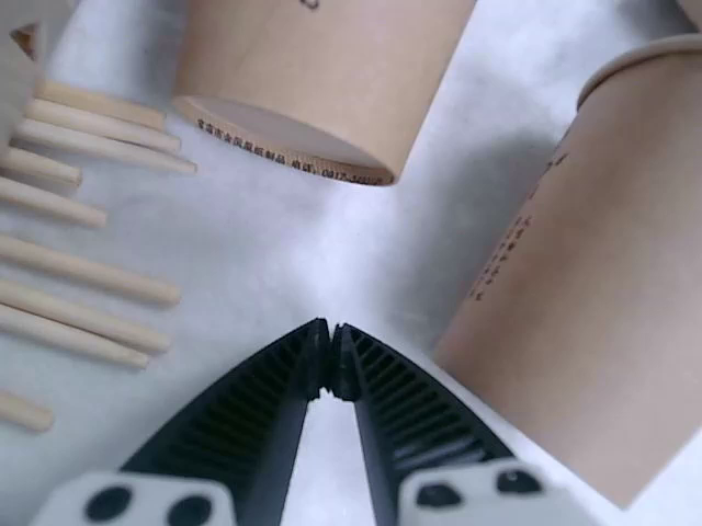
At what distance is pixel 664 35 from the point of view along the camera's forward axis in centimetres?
16.7

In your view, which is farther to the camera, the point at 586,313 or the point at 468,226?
the point at 468,226

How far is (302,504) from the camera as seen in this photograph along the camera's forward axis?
0.141m

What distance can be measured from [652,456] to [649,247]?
0.041 m

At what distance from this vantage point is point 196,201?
0.456 feet

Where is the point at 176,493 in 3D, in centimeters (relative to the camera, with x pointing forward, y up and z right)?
(7.5, -3.5, -2.8)

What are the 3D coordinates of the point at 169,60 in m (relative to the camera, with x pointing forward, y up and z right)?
(0.139, 0.057, -0.054)

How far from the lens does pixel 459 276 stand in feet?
0.491

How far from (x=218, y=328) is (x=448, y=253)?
0.070 meters

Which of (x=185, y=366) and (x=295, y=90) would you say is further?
(x=185, y=366)

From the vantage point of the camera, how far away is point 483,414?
0.149 meters

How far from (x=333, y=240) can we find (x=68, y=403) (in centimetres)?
8.3

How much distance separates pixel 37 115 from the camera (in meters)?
0.129

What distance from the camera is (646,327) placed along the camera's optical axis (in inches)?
3.80

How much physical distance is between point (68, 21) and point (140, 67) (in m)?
0.021

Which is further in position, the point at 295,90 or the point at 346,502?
the point at 346,502

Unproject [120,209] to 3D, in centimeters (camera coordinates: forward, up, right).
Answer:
(13.5, 1.5, -6.6)

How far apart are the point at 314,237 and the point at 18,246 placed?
7.6 cm

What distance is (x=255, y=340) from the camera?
140mm

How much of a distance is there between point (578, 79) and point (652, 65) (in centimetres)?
5.2

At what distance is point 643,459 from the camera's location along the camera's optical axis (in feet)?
0.314
